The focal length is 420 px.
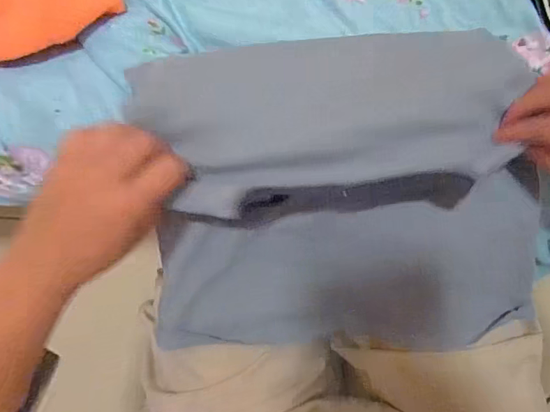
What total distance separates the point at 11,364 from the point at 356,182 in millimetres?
250

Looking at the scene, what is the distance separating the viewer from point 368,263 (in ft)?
1.210

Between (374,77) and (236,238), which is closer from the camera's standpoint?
(374,77)

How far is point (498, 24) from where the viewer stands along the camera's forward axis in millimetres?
347

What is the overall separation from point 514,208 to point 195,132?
0.251 metres

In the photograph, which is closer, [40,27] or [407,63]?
[407,63]

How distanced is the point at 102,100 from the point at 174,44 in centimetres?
7.4

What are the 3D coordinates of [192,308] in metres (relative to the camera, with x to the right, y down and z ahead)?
(-0.064, 0.083, 0.366)

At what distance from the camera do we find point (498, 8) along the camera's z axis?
0.347 metres

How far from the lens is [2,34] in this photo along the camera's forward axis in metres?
0.351

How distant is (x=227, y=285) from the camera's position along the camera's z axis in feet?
1.211

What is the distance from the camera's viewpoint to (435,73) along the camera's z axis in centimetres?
30.6

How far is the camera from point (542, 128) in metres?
0.255

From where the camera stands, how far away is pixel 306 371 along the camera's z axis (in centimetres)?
37.8

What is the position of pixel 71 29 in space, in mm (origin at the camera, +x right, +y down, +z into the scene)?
(-160, -143, 362)

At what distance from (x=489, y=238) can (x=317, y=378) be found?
0.193 m

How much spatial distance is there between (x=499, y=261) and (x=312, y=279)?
0.524ft

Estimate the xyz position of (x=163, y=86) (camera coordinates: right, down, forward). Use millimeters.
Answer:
(-77, -86, 314)

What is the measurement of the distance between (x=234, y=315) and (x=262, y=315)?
0.024 metres

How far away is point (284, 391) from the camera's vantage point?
14.78 inches

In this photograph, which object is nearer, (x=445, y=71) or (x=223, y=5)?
(x=445, y=71)
